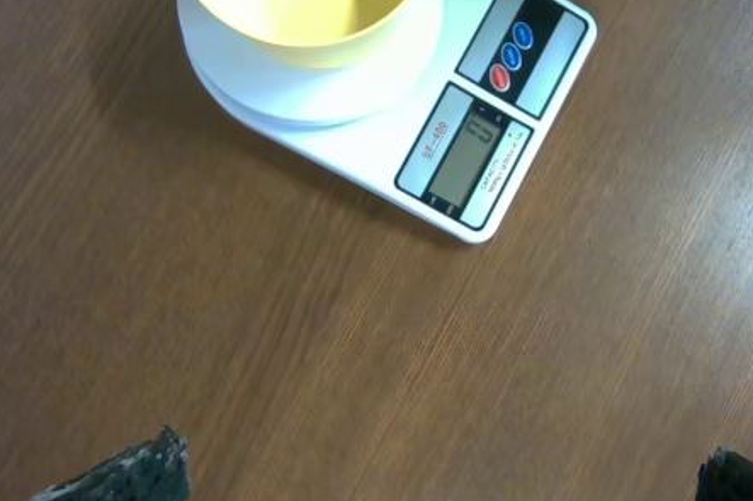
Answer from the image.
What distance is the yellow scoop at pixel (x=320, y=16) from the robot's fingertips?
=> About 27.0 centimeters
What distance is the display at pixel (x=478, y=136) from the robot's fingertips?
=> About 24.2 centimeters
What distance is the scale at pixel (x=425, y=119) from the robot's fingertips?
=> About 24.4 centimeters
